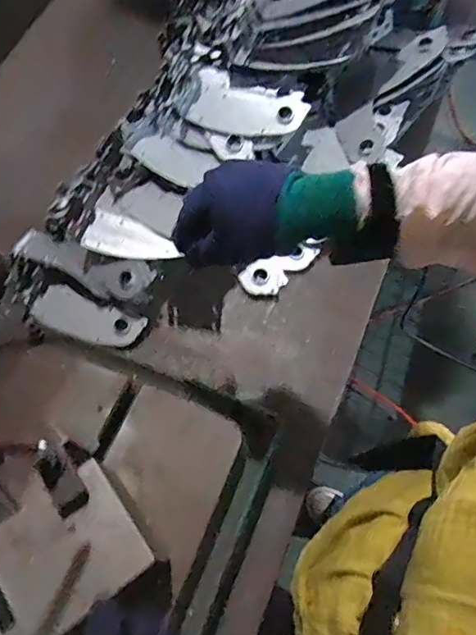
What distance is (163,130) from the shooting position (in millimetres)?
761

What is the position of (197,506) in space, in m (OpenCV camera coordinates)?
(-0.045, 0.213, 0.560)

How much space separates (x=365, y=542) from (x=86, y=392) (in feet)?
1.233

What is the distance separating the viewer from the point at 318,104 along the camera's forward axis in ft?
2.491

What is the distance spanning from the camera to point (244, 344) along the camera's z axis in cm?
70.1

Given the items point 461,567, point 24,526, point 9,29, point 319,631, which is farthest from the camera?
point 9,29

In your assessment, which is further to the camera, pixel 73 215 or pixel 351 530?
pixel 73 215

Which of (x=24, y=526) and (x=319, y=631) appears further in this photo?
(x=24, y=526)

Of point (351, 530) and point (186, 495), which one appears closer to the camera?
point (351, 530)

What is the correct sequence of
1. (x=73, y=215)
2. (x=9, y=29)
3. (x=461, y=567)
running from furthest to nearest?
(x=9, y=29)
(x=73, y=215)
(x=461, y=567)

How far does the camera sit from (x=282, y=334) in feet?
2.326

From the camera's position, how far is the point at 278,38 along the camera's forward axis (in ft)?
2.338

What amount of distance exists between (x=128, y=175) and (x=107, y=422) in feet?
1.189

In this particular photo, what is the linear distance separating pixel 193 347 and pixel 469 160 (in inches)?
16.40

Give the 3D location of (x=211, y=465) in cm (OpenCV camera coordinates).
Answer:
(-3.0, 17.1, 57.8)

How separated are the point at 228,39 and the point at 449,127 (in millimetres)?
1240

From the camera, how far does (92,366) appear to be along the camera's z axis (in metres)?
0.630

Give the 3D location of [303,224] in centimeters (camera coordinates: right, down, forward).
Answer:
(5.5, -7.7, 42.5)

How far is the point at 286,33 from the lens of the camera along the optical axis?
71.1 centimetres

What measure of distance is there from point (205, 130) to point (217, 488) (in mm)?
507

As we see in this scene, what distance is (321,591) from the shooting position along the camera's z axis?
15.33 inches

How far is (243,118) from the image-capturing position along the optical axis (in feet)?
2.454

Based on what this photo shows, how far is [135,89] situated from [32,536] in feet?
2.466
